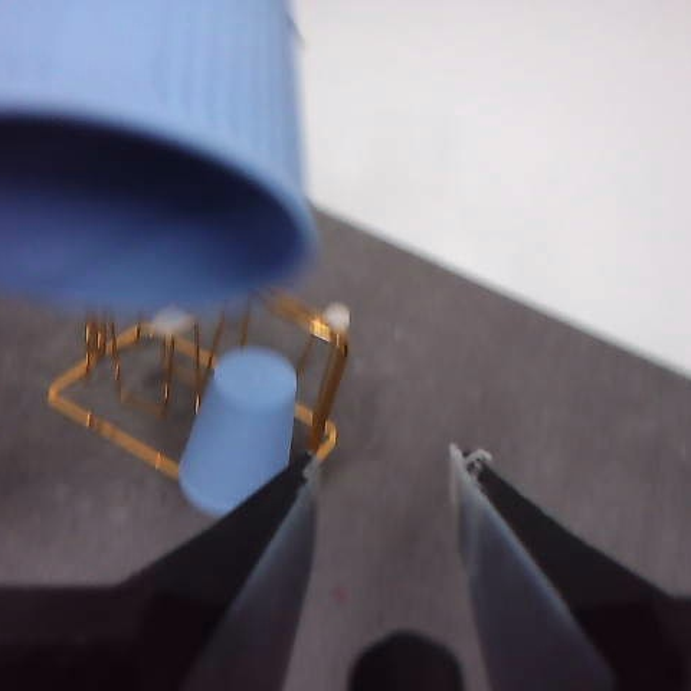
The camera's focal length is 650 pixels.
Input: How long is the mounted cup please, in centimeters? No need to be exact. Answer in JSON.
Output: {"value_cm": 13}
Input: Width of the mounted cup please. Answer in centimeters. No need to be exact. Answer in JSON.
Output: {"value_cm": 7}
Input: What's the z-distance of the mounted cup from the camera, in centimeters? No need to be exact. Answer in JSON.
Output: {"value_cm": 43}
